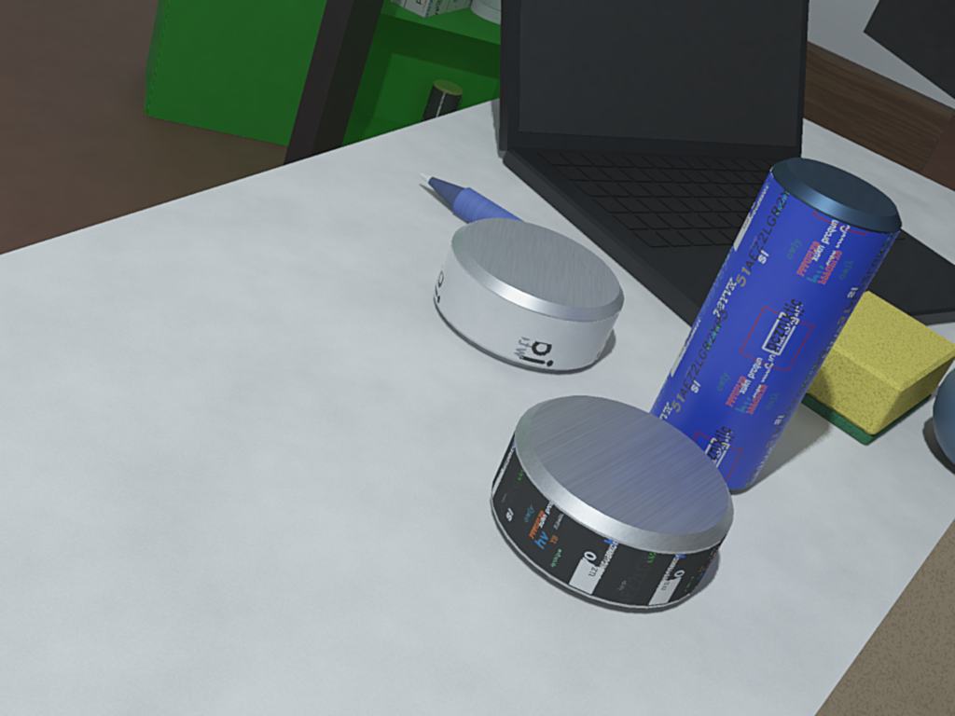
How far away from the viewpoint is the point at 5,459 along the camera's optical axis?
14.47 inches

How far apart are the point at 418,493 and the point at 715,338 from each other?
0.134 m

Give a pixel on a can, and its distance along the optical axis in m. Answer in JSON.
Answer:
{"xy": [776, 311], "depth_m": 0.441}

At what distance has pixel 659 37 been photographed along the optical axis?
0.785 metres

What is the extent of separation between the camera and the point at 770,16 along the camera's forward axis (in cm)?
85.7

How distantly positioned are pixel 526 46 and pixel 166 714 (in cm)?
50.7

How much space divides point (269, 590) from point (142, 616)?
41 mm

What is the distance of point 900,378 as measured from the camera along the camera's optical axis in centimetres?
55.6

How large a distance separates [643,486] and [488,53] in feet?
7.126

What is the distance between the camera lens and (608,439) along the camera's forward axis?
42.7 cm

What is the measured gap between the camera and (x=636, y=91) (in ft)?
2.550

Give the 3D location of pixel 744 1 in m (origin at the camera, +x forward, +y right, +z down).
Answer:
(0.836, 0.192, -0.257)

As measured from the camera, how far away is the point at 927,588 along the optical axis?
1.151ft

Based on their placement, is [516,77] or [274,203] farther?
[516,77]

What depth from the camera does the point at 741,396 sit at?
459 millimetres

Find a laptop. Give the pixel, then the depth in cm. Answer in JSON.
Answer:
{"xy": [671, 134], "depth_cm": 80.4}

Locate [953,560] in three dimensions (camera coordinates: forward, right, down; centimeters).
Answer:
(34.3, 14.1, 6.0)

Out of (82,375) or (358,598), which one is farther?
(82,375)

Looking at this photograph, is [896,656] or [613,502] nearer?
[896,656]
